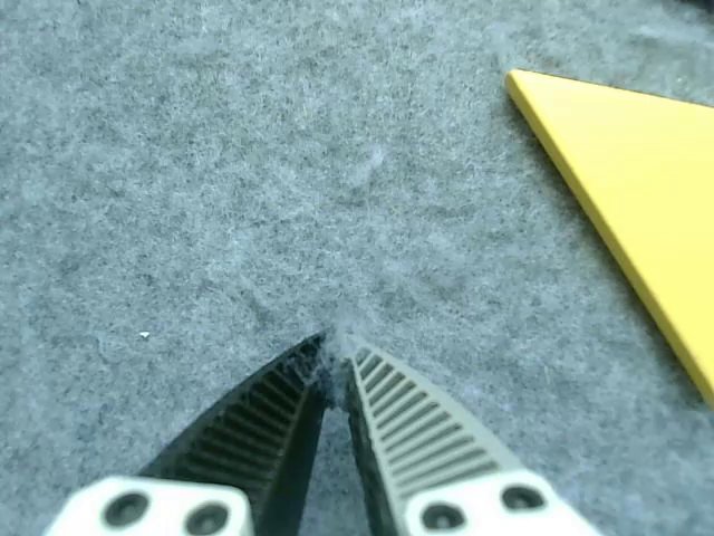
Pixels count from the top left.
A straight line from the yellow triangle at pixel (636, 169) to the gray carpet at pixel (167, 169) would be 0.13 meters long.
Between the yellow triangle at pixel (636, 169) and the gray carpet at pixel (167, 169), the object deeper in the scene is the gray carpet.
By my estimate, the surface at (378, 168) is 0.14 meters from the camera.
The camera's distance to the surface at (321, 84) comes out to 0.15 meters.
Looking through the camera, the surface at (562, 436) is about 0.12 meters away.
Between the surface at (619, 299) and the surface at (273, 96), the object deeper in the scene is the surface at (273, 96).
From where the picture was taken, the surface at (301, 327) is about 0.14 meters away.
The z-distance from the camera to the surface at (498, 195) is 0.13 meters.
